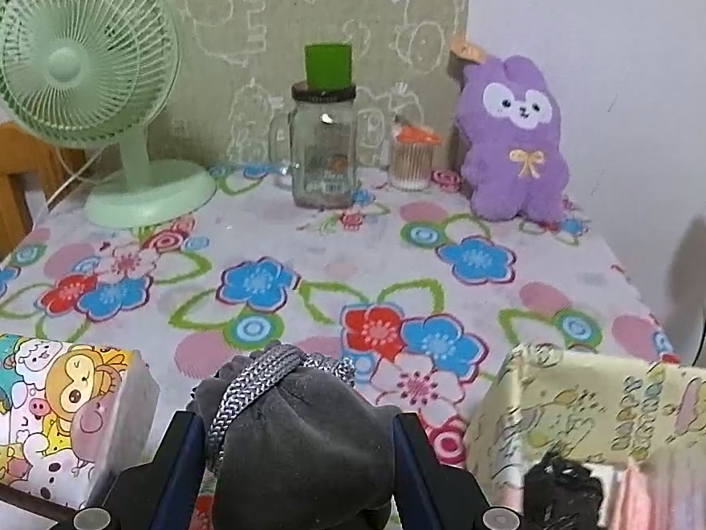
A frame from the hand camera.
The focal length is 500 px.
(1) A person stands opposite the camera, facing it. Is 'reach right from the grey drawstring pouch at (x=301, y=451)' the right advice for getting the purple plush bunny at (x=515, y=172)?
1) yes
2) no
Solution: 2) no
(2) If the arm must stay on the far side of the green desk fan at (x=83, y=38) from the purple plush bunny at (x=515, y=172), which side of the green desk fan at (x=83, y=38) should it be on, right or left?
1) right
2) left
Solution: 2) left
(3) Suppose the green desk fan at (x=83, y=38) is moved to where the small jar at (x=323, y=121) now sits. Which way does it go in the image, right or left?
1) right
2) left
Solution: 1) right
